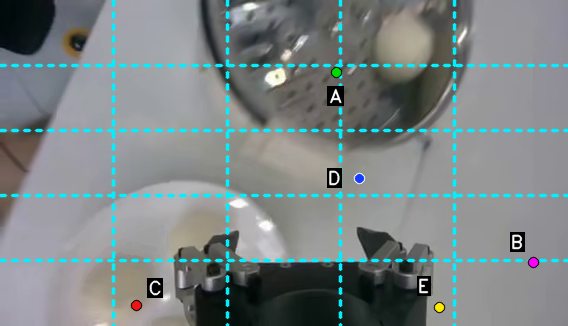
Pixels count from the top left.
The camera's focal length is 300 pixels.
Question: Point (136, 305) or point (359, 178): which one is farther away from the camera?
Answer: point (359, 178)

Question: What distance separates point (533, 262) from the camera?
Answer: 71.1cm

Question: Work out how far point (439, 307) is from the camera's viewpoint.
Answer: 59.9cm

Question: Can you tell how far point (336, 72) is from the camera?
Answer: 35.1cm

